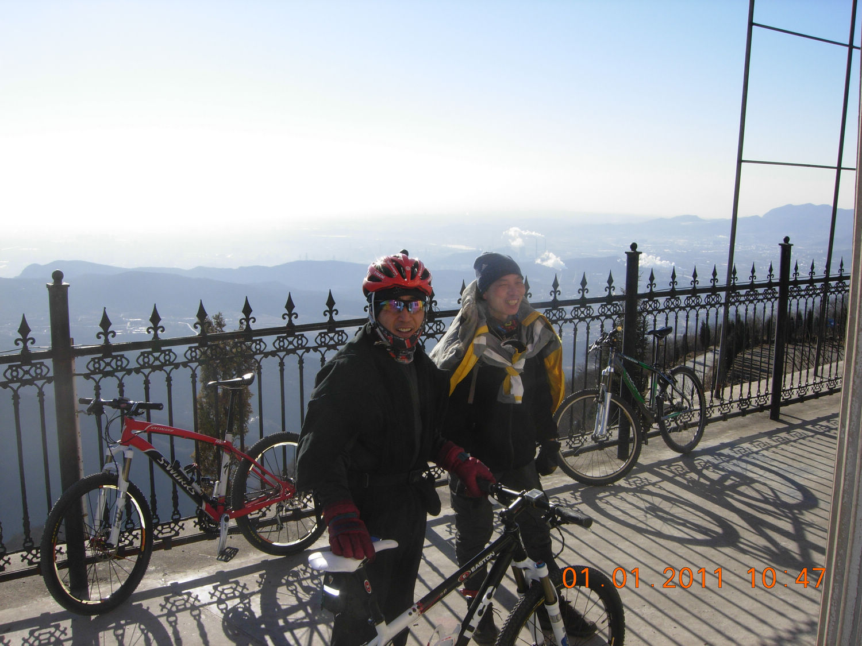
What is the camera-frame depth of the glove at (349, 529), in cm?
263.0
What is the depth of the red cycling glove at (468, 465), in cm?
318.0
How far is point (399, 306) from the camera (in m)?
2.835
